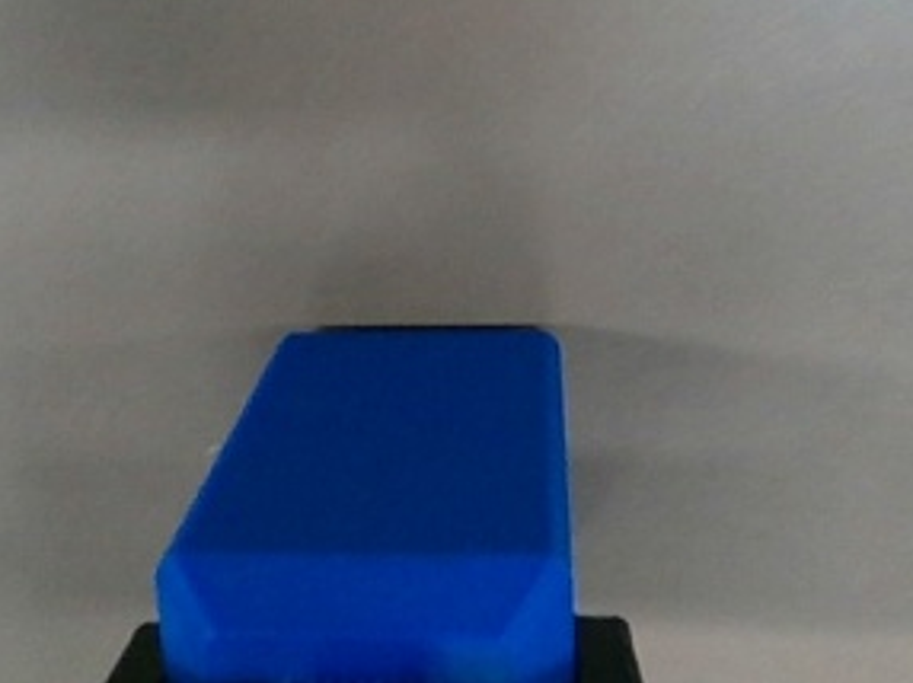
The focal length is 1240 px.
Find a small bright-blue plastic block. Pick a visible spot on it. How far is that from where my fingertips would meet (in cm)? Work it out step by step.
Where the fingertips would meet: at (390, 651), depth ≈ 15.5 cm
Small bright-blue plastic block: at (365, 579), depth ≈ 13.0 cm
Forward = object depth − fingertip depth = 13.0 − 15.5 = -2.5 cm
Right of the fingertips ≈ -0.1 cm
Down from the fingertips ≈ -1.6 cm
Total distance = √(forward² + right² + down²) = √((-2.5)² + (-0.1)² + (-1.6)²) = 3.0 cm
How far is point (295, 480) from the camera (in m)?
0.149
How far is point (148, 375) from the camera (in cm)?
20.8
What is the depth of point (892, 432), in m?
0.203
